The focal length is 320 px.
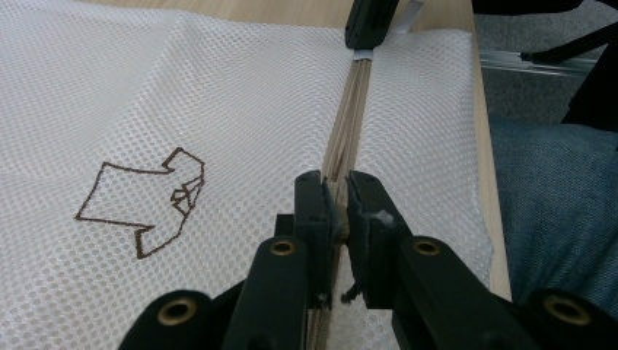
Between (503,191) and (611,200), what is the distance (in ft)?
0.210

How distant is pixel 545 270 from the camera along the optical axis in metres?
0.204

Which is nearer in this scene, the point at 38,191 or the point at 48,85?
the point at 38,191

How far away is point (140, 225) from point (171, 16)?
162mm

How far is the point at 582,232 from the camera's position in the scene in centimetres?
20.0

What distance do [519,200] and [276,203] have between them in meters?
0.163

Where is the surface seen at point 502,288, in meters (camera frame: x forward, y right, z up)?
(0.146, 0.090, -0.052)

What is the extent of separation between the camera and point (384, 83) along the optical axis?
20.2 cm

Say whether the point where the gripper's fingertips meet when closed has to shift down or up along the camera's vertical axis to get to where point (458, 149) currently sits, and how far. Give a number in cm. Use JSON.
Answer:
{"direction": "up", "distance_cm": 2.2}

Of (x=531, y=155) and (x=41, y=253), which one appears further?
(x=531, y=155)

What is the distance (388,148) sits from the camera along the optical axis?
0.580 feet

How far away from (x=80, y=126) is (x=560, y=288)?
0.320 metres

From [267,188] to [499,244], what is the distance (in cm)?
12.3

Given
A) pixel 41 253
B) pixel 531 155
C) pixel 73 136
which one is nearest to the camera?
pixel 41 253

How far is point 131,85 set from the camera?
20.5cm

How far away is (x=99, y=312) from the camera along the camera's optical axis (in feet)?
0.464

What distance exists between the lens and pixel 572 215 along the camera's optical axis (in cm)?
20.0

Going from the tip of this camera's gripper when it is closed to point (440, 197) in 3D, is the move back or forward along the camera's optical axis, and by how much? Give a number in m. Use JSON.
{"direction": "forward", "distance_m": 0.052}

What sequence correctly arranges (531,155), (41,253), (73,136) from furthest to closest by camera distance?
(531,155), (73,136), (41,253)

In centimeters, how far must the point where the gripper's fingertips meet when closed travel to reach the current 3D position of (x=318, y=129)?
8.4

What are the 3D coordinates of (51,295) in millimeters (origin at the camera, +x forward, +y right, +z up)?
(145, -119, -56)

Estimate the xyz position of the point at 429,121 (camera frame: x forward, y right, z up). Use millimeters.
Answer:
(186, 71, 31)

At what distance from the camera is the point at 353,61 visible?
0.710ft

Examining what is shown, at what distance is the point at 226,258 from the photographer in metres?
0.154

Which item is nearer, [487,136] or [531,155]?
[487,136]

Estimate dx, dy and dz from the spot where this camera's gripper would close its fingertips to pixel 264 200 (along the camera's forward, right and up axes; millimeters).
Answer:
(54, -33, -6)

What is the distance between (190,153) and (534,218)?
0.723 feet
